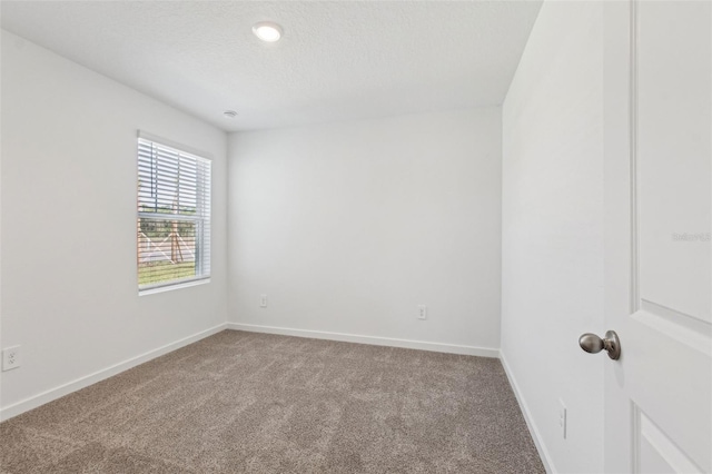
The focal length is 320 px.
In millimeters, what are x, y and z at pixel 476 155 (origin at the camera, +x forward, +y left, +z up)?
(3051, -1161, 786)

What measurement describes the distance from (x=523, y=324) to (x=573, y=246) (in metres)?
1.00

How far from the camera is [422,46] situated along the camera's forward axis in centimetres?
207

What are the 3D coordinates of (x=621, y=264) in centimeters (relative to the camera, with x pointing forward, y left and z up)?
(70, -58, -6)

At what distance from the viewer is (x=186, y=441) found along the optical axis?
5.79ft

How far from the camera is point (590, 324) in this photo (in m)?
1.12

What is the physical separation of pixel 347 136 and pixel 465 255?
1.75 m

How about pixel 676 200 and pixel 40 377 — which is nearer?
pixel 676 200

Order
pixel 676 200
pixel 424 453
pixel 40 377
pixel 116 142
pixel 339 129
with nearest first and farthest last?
pixel 676 200 < pixel 424 453 < pixel 40 377 < pixel 116 142 < pixel 339 129

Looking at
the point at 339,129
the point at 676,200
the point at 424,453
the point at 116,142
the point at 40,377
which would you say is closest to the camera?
the point at 676,200

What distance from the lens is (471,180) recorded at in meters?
3.07

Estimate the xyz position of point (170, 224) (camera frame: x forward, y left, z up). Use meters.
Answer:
(3.18, 1.86, 0.13)

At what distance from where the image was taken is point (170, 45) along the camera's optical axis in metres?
2.07

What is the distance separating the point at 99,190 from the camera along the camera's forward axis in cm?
248

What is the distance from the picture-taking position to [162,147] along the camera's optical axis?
3.07 meters

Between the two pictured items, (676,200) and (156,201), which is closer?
(676,200)

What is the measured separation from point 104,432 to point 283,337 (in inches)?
72.5

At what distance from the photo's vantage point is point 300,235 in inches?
141

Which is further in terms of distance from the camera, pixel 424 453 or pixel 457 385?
pixel 457 385

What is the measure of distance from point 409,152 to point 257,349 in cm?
252

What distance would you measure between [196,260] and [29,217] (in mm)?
1540

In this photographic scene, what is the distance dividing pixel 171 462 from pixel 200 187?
106 inches

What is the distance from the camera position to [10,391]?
77.9 inches
